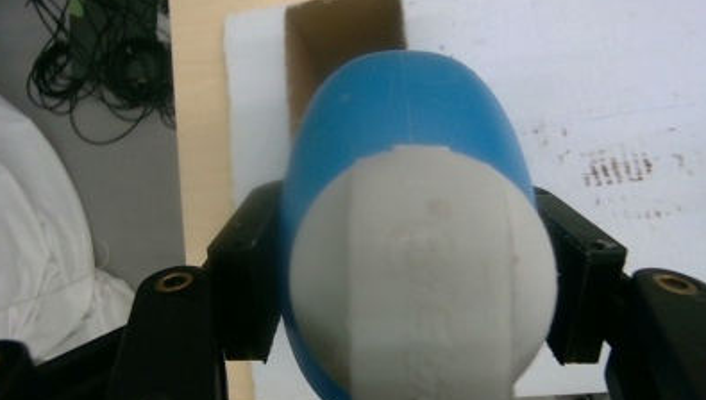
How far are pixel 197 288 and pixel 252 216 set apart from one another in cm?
1.9

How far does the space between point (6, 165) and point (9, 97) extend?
282 millimetres

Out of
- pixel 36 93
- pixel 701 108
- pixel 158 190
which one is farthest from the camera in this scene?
pixel 36 93

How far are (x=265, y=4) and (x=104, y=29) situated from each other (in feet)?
3.403

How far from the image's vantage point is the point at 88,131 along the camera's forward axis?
1.338 metres

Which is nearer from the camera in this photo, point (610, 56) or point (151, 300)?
point (151, 300)

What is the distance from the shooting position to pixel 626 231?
41.9 centimetres

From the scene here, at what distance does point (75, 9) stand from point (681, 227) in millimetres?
1658

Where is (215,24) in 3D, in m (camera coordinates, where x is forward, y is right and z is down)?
(0.531, -0.189, -0.242)

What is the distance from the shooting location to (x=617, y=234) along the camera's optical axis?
0.421m

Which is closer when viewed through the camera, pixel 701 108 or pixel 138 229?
pixel 701 108

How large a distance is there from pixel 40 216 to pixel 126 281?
0.349 metres

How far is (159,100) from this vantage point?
1250mm

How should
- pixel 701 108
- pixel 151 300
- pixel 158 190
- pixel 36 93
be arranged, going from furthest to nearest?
pixel 36 93 > pixel 158 190 > pixel 701 108 > pixel 151 300

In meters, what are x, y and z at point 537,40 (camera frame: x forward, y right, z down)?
(0.447, 0.216, -0.188)

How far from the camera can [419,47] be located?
0.467 meters

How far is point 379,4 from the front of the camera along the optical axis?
0.329 metres

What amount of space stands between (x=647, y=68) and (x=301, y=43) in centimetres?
38.7

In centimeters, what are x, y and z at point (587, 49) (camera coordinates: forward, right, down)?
(43.8, 27.0, -17.5)

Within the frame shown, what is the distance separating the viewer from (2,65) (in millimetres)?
1417

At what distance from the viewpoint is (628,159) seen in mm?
424

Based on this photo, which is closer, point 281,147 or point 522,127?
point 522,127

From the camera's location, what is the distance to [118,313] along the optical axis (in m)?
1.237
